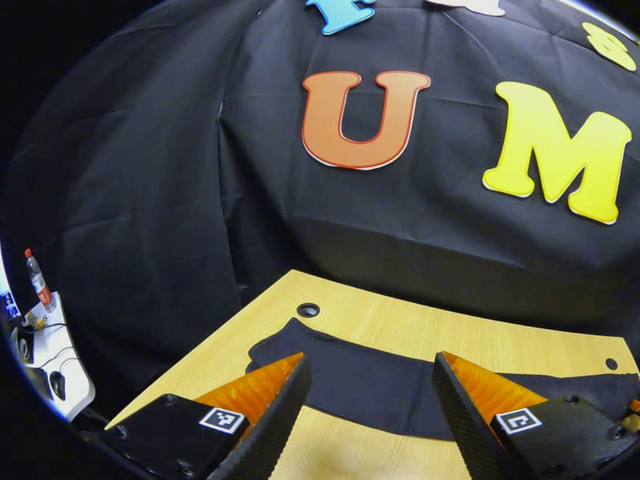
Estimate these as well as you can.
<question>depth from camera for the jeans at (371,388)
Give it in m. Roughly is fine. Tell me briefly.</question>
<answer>In this image, the depth of the jeans at (371,388) is roughly 0.33 meters.</answer>
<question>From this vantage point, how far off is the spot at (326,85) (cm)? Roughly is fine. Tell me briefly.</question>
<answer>From where the picture was taken, the spot at (326,85) is about 55 centimeters away.</answer>
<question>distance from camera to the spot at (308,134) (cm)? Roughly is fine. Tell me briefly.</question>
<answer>The distance from the camera to the spot at (308,134) is 61 centimeters.</answer>
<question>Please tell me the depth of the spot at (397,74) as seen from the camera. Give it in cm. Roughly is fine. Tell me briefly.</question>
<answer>The distance between the lens and the spot at (397,74) is 45 centimeters.</answer>
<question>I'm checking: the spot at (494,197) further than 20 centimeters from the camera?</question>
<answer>Yes.</answer>
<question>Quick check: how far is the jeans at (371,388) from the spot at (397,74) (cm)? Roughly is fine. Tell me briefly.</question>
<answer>The estimated distance from the spot at (397,74) to the jeans at (371,388) is 73 centimeters.</answer>
